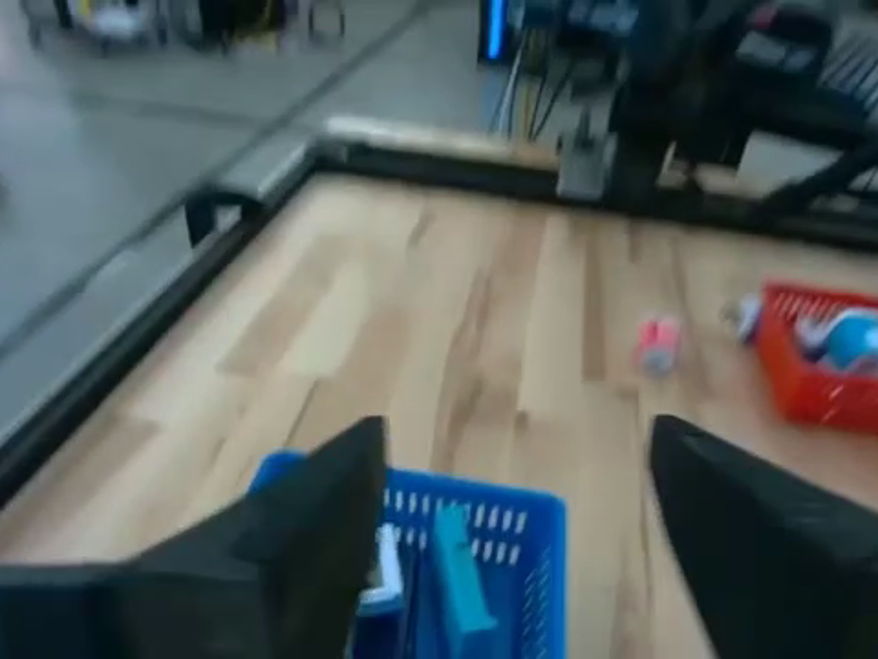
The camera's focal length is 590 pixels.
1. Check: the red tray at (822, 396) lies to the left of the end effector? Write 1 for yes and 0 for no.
0
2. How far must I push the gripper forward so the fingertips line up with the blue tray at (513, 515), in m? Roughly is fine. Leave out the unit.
0.15
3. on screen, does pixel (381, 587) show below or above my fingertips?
below
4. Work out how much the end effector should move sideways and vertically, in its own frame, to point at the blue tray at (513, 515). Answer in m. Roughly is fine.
right: 0.01 / down: 0.13
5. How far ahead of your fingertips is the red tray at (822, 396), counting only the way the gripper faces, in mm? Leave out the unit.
270
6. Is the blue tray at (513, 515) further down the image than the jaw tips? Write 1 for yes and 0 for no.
1
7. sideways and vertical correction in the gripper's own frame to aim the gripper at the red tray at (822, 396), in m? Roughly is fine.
right: 0.23 / down: 0.12
